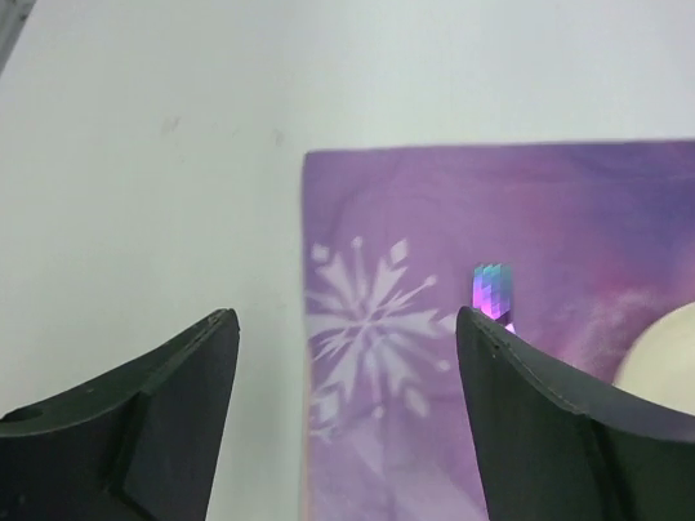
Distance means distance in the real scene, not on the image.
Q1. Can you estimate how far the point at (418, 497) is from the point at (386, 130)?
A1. 26.7 cm.

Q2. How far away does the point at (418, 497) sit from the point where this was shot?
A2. 27.7 cm.

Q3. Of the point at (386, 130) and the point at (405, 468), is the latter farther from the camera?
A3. Nope.

